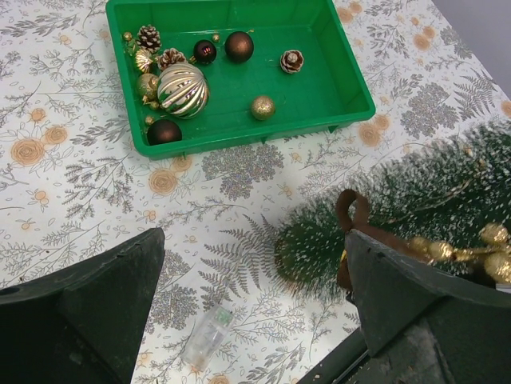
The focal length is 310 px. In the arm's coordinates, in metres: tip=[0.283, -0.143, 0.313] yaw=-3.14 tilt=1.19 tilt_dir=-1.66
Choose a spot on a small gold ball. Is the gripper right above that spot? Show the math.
Small gold ball: pixel (263, 106)
Spot straight below the gripper: (204, 274)
Offset right in the picture ~ 0.070 m
Offset up in the picture ~ 0.252 m
Picture right, in the arm's axes = (cos(yaw), sin(yaw)) = (cos(-3.14), sin(-3.14)) = (-1.000, -0.002)
Picture up, in the arm's axes = (-sin(yaw), cos(yaw)) = (0.002, -1.000)
Move = offset right * picture right + offset up * picture up = 0.070 * (-1.000, -0.002) + 0.252 * (0.002, -1.000) = (-0.069, -0.252) m
New position = tip + move = (0.283, -0.143) + (-0.069, -0.252) = (0.214, -0.395) m
Length of the move = sqrt((-0.069)**2 + (-0.252)**2) = 0.261 m
Lined up (within 0.02 m)? 0.261 >= 0.02, so no
